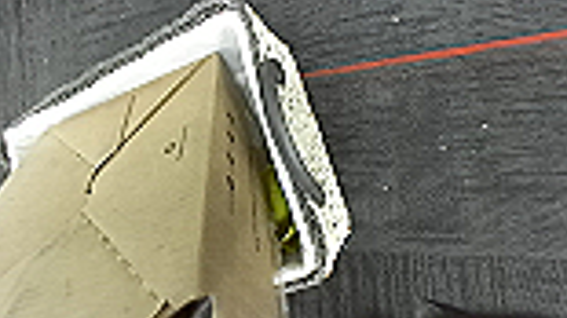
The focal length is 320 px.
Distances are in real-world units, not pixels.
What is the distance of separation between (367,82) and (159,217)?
0.329 meters

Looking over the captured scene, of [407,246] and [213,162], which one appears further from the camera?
[407,246]

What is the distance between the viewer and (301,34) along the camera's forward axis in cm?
45.6

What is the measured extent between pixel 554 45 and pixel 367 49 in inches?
7.82

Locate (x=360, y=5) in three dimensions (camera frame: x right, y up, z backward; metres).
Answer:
(0.102, 0.205, -0.431)

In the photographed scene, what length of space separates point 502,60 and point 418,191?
0.180 m

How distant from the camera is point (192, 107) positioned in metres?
0.294

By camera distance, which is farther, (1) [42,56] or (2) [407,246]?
(1) [42,56]

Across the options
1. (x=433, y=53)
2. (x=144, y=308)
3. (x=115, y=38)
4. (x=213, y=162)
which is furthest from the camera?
(x=115, y=38)

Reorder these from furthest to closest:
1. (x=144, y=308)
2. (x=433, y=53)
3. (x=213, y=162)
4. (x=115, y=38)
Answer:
1. (x=115, y=38)
2. (x=433, y=53)
3. (x=213, y=162)
4. (x=144, y=308)

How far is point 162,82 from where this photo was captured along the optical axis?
0.363m

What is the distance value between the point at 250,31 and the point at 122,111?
6.86 inches

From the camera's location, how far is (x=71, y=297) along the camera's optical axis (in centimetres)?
18.1

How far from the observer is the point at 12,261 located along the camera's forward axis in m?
0.232

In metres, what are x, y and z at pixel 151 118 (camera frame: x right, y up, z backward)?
(-0.133, 0.041, -0.317)

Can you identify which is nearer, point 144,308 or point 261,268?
point 144,308

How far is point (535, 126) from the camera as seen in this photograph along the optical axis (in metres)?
0.375

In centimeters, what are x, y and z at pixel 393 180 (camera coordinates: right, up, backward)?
(14.2, -2.9, -42.3)

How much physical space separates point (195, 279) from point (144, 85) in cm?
29.2

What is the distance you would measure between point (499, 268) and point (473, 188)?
9.7 cm

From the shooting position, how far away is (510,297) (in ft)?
1.257

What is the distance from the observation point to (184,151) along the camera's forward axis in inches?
9.74

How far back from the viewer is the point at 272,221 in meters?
0.337
